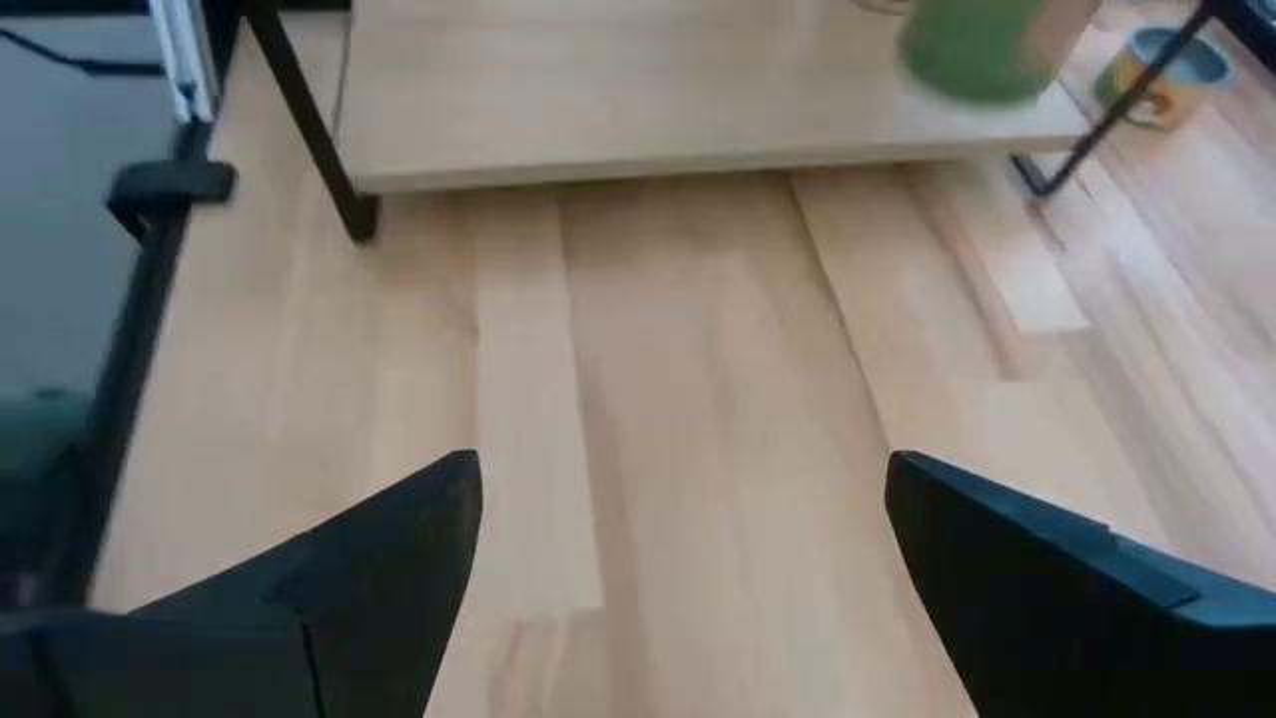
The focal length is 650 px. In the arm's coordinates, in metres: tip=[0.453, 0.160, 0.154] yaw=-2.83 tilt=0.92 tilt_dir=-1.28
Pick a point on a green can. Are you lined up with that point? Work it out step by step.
Green can: pixel (977, 44)
Where the gripper would land, going straight down: (645, 640)
Gap right in the picture ≈ 0.160 m
Gap up in the picture ≈ 0.259 m
Picture right, in the arm's axes = (cos(yaw), sin(yaw)) = (cos(-2.83), sin(-2.83)) = (-0.952, -0.307)
Picture up, in the arm's axes = (-sin(yaw), cos(yaw)) = (0.307, -0.952)
Move = gap right × picture right + gap up × picture up = 0.160 × (-0.952, -0.307) + 0.259 × (0.307, -0.952) = (-0.073, -0.296) m
Goal = tip + move = (0.453, 0.160) + (-0.073, -0.296) = (0.380, -0.136) m
Length of the move = √((-0.073)² + (-0.296)²) = 0.305 m
Lined up (within 0.02 m)? 0.305 ≥ 0.02, so no
